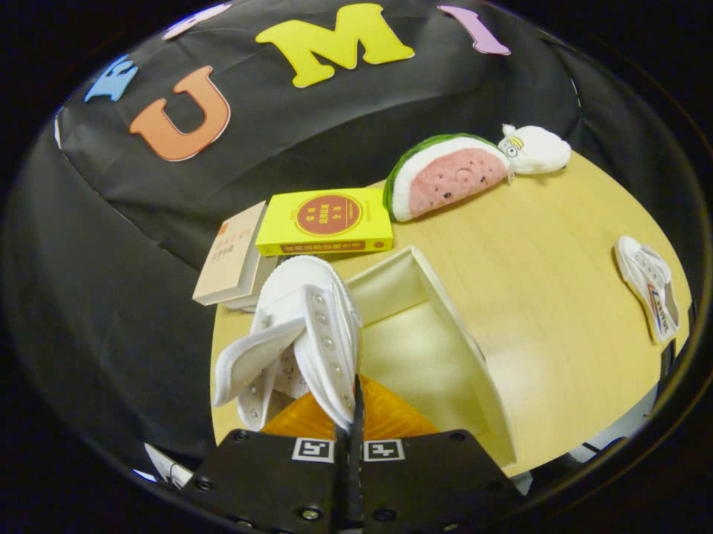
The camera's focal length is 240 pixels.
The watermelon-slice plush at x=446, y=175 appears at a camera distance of 38.9cm.
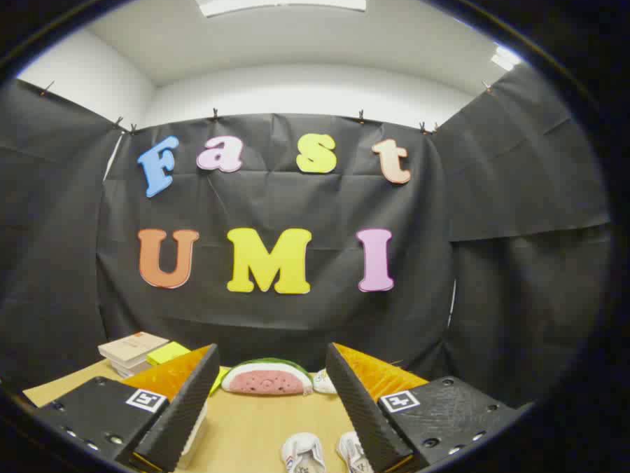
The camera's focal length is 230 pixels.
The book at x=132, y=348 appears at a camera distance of 49.6cm.
